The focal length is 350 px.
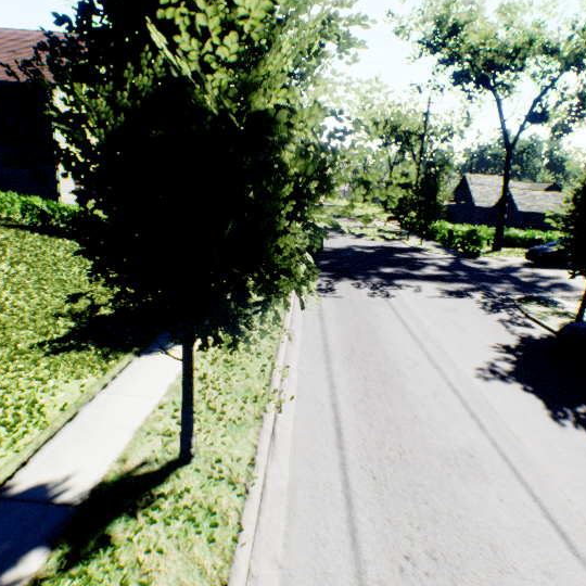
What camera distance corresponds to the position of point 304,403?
691cm

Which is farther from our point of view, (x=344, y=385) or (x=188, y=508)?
(x=344, y=385)

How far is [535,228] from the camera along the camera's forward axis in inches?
1408

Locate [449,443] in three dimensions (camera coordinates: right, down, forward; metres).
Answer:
(2.70, 2.56, 6.07)

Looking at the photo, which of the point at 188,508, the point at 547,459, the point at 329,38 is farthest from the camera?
the point at 547,459

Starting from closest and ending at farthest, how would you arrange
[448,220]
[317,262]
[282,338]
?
1. [282,338]
2. [317,262]
3. [448,220]

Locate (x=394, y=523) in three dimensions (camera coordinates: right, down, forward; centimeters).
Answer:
(131, 293, 458)

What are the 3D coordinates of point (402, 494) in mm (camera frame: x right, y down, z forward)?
(1542, 2808, 5016)

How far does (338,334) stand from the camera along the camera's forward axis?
1016 centimetres

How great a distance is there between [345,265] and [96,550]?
16965 millimetres

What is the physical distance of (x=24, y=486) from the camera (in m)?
4.62

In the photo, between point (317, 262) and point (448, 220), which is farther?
point (448, 220)

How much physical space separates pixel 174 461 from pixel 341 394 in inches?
136

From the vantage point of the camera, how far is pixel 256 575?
12.8 feet

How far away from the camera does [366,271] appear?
18.3m

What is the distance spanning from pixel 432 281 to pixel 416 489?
44.7ft

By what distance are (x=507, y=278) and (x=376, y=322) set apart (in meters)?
12.3

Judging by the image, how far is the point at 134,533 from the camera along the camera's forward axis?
4.06 metres

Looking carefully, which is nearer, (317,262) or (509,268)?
(317,262)

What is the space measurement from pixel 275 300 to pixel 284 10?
8.39ft

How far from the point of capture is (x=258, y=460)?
5285mm

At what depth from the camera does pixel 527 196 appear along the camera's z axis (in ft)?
119

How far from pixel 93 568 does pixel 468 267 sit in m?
22.1
